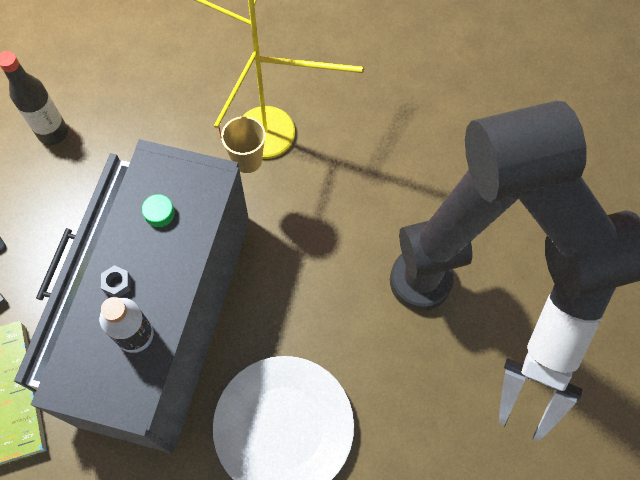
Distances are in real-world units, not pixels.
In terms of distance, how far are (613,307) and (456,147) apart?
411 mm

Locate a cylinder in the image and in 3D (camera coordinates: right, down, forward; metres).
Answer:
(158,210), at (-0.242, -0.044, 1.089)

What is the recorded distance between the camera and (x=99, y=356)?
1025mm

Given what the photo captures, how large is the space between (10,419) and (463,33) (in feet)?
3.693

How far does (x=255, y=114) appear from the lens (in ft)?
4.632

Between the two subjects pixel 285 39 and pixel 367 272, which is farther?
pixel 285 39

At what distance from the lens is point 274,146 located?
4.544 ft

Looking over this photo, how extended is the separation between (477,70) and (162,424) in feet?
3.027

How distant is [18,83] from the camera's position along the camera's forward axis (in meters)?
1.234

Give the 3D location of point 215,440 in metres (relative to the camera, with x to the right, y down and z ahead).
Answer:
(-0.168, 0.322, 1.165)

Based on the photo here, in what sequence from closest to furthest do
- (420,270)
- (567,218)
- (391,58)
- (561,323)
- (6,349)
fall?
(567,218) < (561,323) < (420,270) < (6,349) < (391,58)

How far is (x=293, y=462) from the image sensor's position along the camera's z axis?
3.846 feet

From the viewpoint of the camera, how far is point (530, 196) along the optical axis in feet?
2.405

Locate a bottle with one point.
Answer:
(33,102)

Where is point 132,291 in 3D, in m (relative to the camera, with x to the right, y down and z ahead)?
(-0.274, 0.075, 1.063)

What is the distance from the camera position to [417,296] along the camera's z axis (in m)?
1.250

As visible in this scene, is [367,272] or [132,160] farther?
[367,272]

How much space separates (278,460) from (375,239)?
42.4cm

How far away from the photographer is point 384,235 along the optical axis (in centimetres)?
133.2
